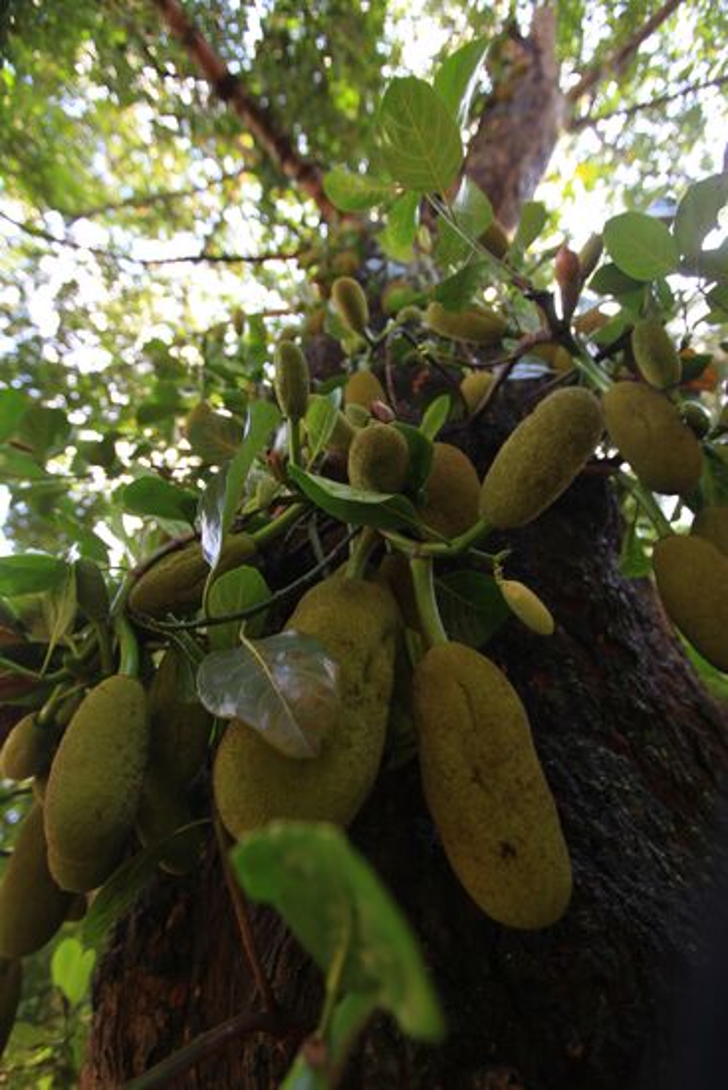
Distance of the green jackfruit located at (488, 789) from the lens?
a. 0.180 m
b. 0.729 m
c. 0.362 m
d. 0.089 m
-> b
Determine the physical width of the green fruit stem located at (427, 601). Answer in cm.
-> 1.7 cm.
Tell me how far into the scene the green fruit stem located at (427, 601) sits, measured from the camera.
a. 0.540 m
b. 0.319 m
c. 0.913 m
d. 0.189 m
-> c
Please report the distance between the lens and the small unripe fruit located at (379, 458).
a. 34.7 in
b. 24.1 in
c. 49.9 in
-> a
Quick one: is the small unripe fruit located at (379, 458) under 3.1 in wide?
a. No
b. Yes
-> b
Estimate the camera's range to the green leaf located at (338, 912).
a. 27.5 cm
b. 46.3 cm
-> b
